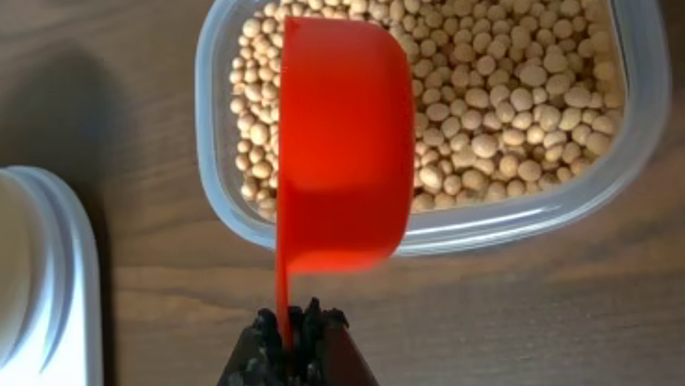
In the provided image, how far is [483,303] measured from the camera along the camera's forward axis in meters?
0.253

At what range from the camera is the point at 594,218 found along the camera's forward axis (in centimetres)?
23.7

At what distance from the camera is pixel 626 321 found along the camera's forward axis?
23.0cm

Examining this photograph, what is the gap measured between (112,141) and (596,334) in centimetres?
28.2

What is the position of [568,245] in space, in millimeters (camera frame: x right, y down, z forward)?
(85, 20, 240)

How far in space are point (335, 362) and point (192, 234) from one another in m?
0.261

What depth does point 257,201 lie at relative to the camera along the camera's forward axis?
229mm

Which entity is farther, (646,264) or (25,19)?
(25,19)

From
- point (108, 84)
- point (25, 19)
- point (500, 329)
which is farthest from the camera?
point (25, 19)

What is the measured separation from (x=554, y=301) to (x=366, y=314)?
78 mm

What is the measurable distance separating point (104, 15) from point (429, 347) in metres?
0.290

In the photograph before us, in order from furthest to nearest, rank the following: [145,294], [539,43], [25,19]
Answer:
1. [25,19]
2. [145,294]
3. [539,43]

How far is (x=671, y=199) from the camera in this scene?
227mm

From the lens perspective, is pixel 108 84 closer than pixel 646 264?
No

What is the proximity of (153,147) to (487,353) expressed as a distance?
0.214m

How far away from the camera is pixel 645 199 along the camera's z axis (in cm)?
23.0

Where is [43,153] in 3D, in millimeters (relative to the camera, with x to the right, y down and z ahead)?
(-206, -27, 394)

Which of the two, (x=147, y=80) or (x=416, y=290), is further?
(x=147, y=80)

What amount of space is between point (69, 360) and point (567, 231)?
266 mm

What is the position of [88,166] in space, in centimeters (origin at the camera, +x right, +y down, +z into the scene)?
(-16.3, -1.7, 37.2)

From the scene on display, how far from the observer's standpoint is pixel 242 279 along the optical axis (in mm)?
308

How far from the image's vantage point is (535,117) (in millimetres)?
200

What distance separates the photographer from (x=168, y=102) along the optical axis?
0.345m
